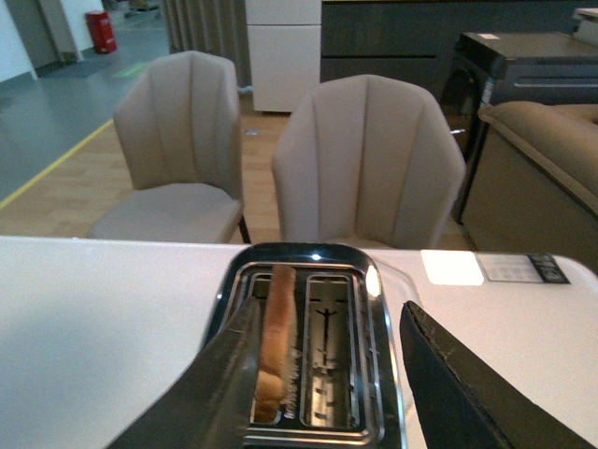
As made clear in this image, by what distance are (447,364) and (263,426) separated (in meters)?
0.204

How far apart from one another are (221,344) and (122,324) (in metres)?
0.560

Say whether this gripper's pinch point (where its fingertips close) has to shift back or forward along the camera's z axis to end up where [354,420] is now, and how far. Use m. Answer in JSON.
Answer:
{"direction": "forward", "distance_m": 0.144}

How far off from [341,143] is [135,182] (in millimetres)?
849

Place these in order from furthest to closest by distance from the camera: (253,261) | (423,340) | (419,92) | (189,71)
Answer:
(189,71) → (419,92) → (253,261) → (423,340)

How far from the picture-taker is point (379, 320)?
0.314m

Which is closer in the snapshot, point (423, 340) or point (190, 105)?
point (423, 340)

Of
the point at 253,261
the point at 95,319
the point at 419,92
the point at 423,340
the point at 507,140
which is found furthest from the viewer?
the point at 507,140

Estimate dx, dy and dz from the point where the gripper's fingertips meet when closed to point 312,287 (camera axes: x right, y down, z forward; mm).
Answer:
(5, 34, 260)

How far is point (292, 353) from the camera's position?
290 mm

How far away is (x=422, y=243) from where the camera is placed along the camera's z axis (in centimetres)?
106.2

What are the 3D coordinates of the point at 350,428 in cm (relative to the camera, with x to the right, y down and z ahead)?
(3.3, 12.9, 23.9)

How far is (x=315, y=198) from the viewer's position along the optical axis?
105.5 cm

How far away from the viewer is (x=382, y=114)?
97.7cm

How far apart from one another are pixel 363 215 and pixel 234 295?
2.740 feet

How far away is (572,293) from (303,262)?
20.19 inches

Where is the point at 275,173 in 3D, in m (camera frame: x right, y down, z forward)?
(-0.063, -0.143, 0.967)

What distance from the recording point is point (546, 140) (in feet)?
4.112

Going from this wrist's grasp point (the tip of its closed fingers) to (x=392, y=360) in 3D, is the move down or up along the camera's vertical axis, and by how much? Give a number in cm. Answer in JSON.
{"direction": "down", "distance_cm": 7.8}

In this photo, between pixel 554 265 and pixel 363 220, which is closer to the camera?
pixel 554 265

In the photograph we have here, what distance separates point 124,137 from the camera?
131.1 centimetres

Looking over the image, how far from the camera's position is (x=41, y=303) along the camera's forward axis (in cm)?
59.8

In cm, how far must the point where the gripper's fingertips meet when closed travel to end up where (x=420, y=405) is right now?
3.1

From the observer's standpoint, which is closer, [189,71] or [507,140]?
[189,71]

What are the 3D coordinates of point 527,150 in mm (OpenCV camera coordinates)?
(826, -285, 1337)

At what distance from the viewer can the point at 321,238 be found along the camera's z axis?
3.741ft
